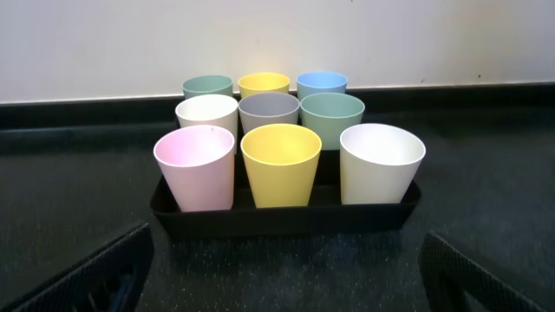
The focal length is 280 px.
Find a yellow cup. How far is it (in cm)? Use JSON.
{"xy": [280, 146], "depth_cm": 30.2}
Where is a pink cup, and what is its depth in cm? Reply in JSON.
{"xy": [193, 150], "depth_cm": 29.6}
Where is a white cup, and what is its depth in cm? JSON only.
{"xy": [382, 152], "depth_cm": 29.6}
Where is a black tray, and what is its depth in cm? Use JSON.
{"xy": [328, 217], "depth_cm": 26.6}
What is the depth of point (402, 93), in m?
0.511
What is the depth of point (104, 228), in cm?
30.7
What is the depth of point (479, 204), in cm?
32.0
